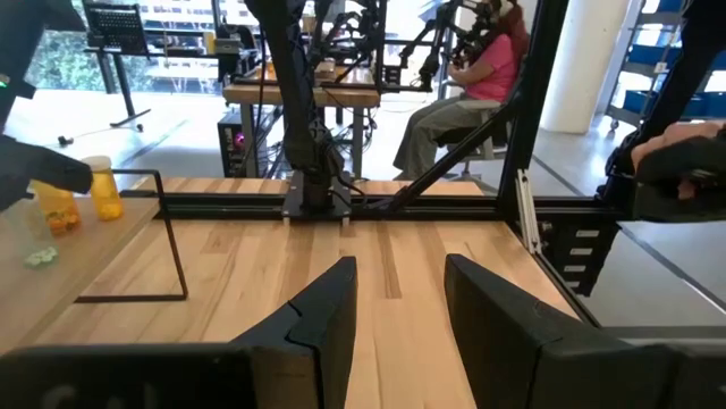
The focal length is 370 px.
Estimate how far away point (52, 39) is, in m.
3.67
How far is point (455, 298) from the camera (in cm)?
9.5
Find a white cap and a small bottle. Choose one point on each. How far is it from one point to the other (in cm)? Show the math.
White cap: pixel (99, 163), depth ≈ 35.3 cm
Small bottle: pixel (104, 191), depth ≈ 36.1 cm
Gap in the image plane ≈ 2.7 cm
Depth gap = 36.1 - 35.3 = 0.8 cm
Straight-line distance = √(gap in the image plane² + depth gap²) = √(2.7² + 0.8²) = 2.8 cm
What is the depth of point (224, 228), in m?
0.64
